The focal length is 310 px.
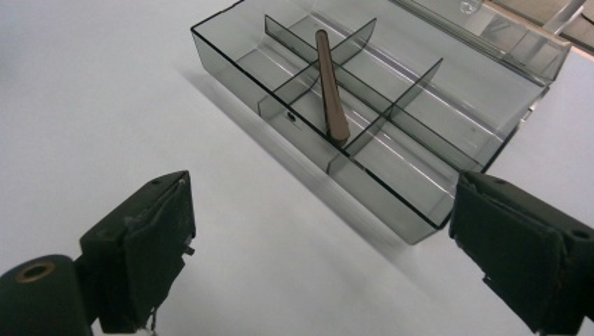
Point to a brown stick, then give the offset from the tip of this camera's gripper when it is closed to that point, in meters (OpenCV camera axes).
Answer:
[331,84], offset (0.014, -0.061, 0.087)

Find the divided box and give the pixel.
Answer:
[391, 189]

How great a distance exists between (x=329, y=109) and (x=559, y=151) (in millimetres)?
163

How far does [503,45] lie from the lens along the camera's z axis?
0.862ft

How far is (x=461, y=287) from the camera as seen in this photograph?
0.16 m

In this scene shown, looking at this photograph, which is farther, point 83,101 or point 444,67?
point 444,67

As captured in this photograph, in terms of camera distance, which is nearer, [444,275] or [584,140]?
[444,275]

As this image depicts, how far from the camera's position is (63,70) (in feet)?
0.74

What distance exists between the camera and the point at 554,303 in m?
0.06

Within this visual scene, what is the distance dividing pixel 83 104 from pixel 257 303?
7.17 inches

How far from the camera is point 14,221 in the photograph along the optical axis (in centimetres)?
17.4

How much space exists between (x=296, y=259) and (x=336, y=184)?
0.05 metres

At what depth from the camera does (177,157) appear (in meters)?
0.20

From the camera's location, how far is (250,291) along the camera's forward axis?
0.525ft

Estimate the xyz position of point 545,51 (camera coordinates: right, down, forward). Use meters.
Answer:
(0.214, -0.100, 0.260)

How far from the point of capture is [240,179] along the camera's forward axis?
0.625 feet

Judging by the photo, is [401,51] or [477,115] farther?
[401,51]

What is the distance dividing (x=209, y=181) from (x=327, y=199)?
2.90 inches

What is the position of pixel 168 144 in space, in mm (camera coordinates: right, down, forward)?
(-84, -15, 201)
